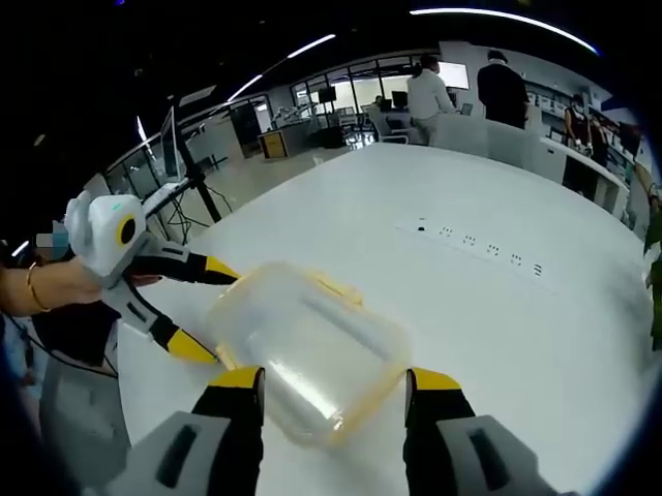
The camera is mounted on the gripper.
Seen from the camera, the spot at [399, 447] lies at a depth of 12.9cm.
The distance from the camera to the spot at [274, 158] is 442.6cm.
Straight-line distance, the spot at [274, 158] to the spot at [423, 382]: 519.6cm.
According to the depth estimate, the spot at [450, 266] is 26.7cm from the camera.
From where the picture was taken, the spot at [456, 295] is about 23.2cm away.
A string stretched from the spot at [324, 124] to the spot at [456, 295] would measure 527.4cm.
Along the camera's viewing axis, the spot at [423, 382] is 8.6cm out.
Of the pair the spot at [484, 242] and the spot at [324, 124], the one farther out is the spot at [324, 124].
